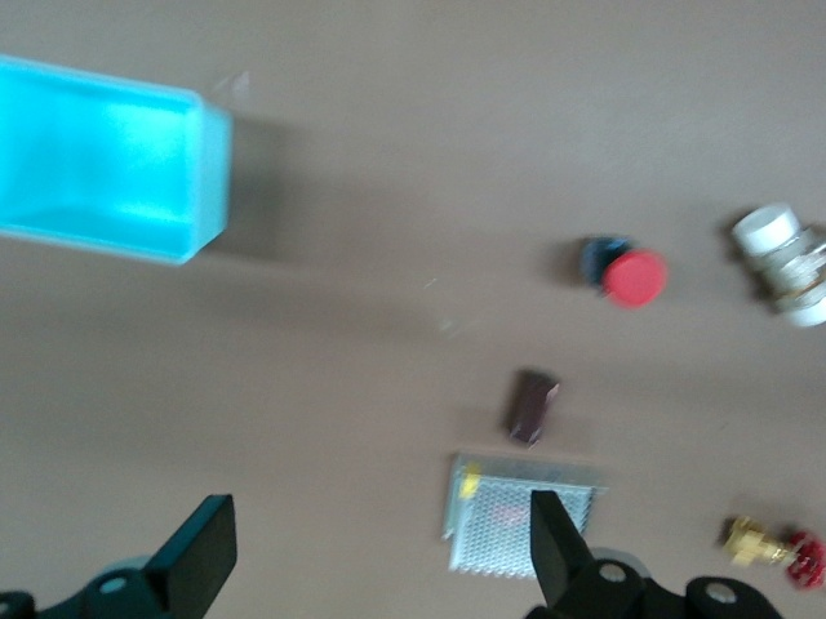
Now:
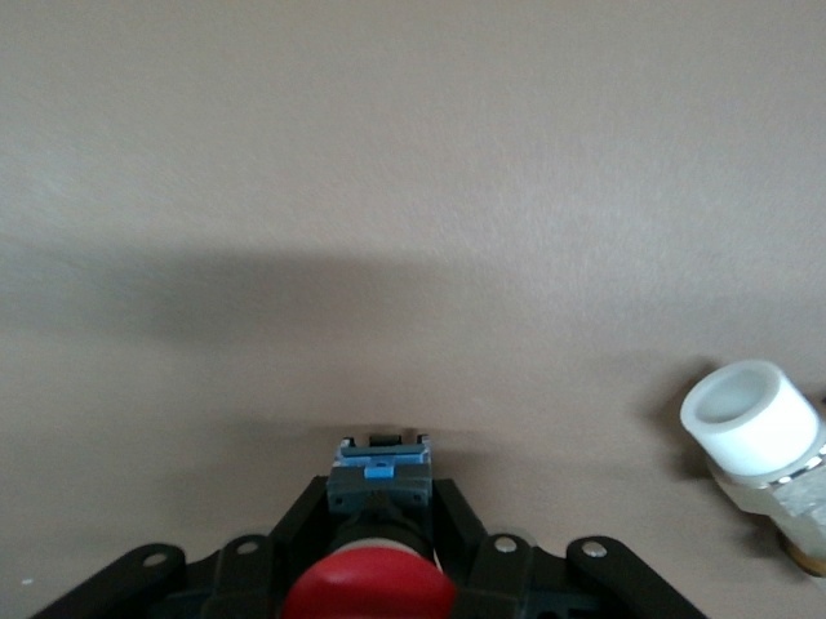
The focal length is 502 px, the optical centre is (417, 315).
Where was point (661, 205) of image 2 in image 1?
[742, 130]
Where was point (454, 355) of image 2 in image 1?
[633, 194]
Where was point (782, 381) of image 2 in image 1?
[781, 211]
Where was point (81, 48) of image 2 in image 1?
[490, 34]
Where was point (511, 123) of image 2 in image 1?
[680, 84]
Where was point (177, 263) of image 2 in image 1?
[515, 140]
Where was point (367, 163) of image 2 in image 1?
[610, 99]
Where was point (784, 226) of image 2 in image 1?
[800, 144]
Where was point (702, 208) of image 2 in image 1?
[762, 132]
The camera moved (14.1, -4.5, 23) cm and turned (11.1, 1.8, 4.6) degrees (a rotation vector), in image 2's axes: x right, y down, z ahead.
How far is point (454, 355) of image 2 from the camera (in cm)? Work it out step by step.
Match in image 1: (633, 194)
Lens distortion: small
Corrected for the turn = (633, 194) rotated by (-11.1, -1.8, -4.6) degrees = (602, 279)
Disparity in x = 602 - 454 = 148 px
Pixels from centre = 602 - 417 = 185 px
Depth = (focal length * move right - pixels from centre * move ahead) / disparity = (502 * 14.1 - 185 * 23) / 148 = (7078.2 - 4255) / 148 = 2823.2 / 148 = 19.1 cm
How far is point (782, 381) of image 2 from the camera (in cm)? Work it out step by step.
Match in image 1: (781, 211)
Lens distortion: small
Corrected for the turn = (781, 211) rotated by (-11.1, -1.8, -4.6) degrees = (743, 284)
Disparity in y = 284 - 381 = -97 px
Pixels from centre = 284 - 315 = -31 px
Depth = (focal length * move down - pixels from centre * move ahead) / disparity = (502 * (-4.5) - (-31) * 23) / (-97) = (-2259 - (-713)) / (-97) = -1546 / (-97) = 15.9 cm
